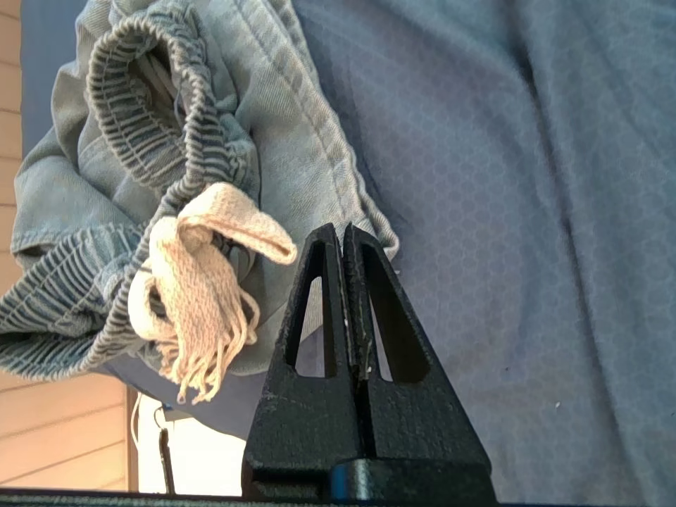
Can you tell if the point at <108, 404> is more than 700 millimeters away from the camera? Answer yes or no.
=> Yes
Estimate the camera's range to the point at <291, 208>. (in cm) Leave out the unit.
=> 24.1
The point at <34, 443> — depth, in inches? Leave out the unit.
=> 49.2
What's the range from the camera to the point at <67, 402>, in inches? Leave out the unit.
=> 52.6
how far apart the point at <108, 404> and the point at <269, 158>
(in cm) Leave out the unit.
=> 154.4
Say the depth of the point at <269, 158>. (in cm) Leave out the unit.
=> 24.6
